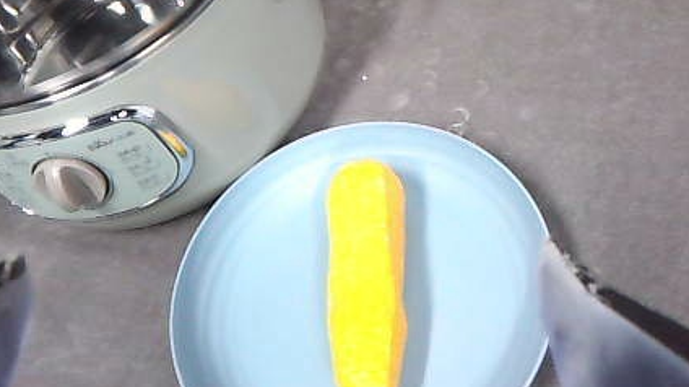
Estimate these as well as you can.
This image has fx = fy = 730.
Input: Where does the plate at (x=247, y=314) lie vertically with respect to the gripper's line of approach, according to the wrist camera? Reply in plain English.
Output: On the wrist cam picture, the plate is away from where the fingers aim, vertically, by 16.7 cm down.
